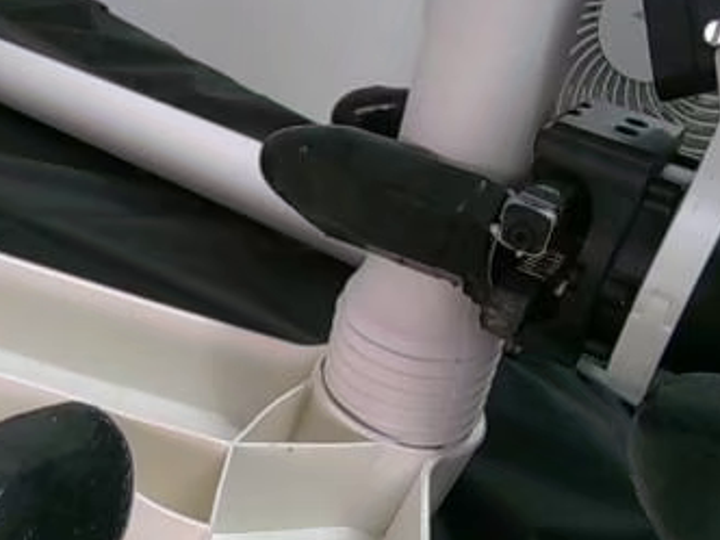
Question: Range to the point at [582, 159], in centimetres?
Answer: 19.6 centimetres

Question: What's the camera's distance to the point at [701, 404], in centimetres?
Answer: 8.9 centimetres

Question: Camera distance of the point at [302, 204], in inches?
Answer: 8.7 inches

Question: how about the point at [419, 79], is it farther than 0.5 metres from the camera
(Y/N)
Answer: N

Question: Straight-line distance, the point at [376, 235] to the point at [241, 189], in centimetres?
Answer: 17.8 centimetres

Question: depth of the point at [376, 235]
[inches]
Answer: 8.3 inches

